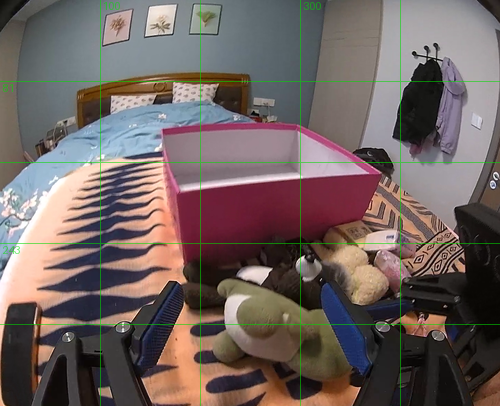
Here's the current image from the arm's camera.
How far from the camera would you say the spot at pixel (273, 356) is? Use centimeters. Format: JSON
{"answer_cm": 12.4}
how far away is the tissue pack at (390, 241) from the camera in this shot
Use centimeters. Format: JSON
{"answer_cm": 22.1}
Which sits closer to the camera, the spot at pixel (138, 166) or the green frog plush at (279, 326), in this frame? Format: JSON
{"answer": "green frog plush at (279, 326)"}
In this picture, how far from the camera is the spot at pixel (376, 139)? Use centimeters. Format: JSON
{"answer_cm": 160.1}
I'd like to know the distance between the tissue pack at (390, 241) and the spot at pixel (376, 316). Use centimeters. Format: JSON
{"answer_cm": 11.7}
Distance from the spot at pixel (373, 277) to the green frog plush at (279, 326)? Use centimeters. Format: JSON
{"answer_cm": 13.9}
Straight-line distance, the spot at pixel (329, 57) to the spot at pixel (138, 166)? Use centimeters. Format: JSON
{"answer_cm": 240.0}
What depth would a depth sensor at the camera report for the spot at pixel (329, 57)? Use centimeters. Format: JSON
{"answer_cm": 187.6}
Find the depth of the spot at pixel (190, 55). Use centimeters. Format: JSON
{"answer_cm": 167.1}
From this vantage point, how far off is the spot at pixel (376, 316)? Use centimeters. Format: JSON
{"answer_cm": 13.8}
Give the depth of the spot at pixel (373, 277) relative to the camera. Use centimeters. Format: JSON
{"answer_cm": 19.4}
